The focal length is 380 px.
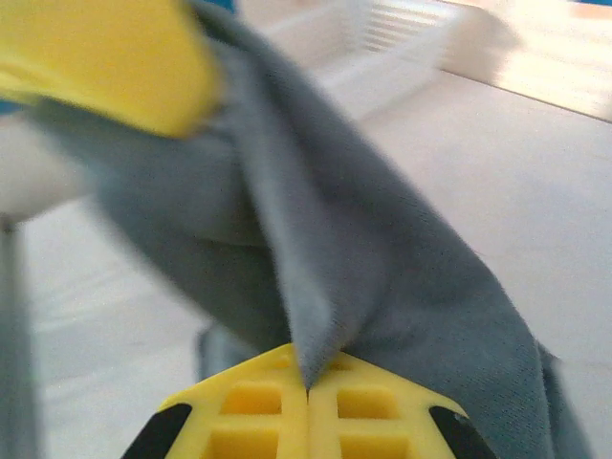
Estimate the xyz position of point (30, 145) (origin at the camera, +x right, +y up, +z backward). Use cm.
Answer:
(-41.0, 12.5, -55.6)

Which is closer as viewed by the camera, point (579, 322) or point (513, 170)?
point (579, 322)

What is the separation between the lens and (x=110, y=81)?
0.204 feet

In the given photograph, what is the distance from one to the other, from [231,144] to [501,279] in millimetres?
337

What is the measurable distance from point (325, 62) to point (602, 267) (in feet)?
1.846

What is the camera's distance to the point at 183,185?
0.078 meters

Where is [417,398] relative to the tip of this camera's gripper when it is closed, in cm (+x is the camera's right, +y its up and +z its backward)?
(1.9, 0.4, 2.7)

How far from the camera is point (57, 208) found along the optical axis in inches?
21.97

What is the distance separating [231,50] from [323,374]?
6.8 cm

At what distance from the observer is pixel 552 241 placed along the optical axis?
363 millimetres

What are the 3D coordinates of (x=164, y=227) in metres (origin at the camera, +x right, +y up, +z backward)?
(-0.031, 0.001, -0.084)

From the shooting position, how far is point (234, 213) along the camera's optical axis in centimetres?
8.4

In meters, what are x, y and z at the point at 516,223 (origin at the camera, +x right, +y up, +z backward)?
(0.220, 0.006, -0.386)

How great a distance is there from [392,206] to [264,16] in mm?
674

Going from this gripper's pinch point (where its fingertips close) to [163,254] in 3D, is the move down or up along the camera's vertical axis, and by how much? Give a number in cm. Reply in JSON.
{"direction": "up", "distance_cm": 2.8}

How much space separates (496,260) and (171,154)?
0.357 meters

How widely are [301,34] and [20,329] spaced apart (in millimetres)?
606

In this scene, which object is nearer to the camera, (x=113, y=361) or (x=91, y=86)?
(x=91, y=86)

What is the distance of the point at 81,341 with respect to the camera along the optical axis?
379 mm

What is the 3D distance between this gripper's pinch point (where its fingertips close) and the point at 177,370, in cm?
28.7

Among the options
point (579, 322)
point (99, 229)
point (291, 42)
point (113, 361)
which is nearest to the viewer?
point (579, 322)

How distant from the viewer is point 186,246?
88 millimetres

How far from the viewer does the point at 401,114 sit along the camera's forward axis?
56.9cm

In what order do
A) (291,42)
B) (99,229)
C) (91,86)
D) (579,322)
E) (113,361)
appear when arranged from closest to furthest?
1. (91,86)
2. (579,322)
3. (113,361)
4. (99,229)
5. (291,42)

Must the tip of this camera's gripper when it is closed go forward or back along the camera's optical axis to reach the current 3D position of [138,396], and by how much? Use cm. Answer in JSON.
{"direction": "forward", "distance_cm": 23.4}

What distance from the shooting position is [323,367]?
0.248ft

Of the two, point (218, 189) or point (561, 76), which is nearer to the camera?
point (218, 189)
